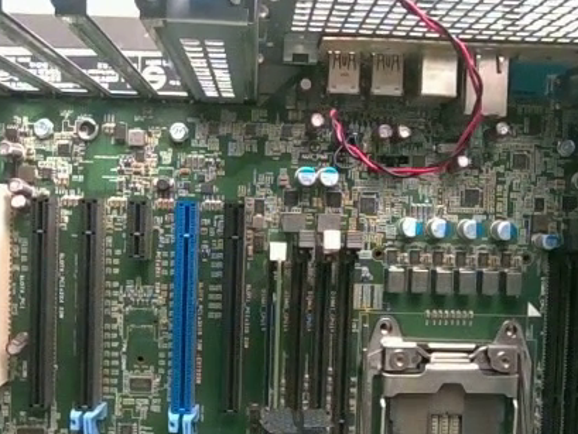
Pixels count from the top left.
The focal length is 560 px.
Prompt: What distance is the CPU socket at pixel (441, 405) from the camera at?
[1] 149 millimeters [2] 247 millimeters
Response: [2]

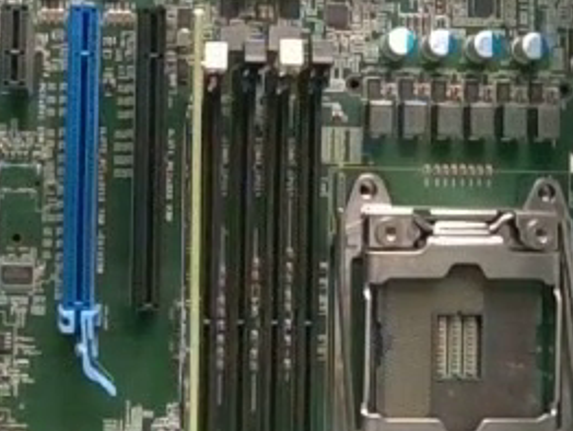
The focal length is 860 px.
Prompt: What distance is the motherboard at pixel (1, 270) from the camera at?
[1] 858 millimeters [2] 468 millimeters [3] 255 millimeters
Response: [3]

